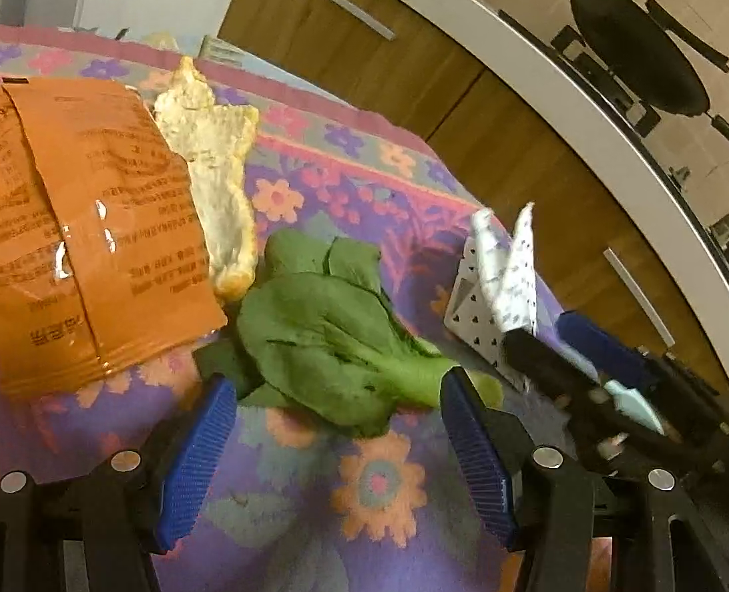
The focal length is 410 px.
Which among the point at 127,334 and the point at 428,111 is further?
the point at 428,111

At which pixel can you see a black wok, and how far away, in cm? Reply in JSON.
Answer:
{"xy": [635, 49], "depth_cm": 41.5}

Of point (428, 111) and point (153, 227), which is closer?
point (153, 227)

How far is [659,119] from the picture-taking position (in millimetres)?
510

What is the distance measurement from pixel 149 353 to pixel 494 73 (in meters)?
0.421

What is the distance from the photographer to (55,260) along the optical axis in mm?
76

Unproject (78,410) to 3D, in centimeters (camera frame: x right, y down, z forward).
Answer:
(-8.5, 3.6, 9.8)

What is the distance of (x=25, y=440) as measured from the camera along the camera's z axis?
8.3 cm

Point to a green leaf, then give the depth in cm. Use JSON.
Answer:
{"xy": [328, 329], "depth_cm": 13.3}

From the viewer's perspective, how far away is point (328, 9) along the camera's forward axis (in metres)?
0.432

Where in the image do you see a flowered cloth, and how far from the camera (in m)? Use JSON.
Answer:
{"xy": [375, 502], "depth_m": 0.132}

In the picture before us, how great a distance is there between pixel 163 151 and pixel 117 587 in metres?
0.120

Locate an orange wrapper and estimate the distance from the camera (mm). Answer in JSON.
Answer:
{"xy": [75, 235], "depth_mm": 80}

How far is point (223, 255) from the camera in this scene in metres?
0.124

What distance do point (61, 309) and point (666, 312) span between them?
0.512 meters

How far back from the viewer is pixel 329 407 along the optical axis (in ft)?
0.410

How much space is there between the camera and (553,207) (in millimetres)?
410

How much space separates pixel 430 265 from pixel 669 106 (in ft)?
1.955

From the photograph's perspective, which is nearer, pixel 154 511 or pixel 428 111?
pixel 154 511

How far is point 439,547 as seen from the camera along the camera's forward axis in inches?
5.25

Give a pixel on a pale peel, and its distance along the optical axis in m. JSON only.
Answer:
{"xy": [215, 182], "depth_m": 0.141}

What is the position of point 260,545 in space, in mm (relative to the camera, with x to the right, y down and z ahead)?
(-31, 77, 106)
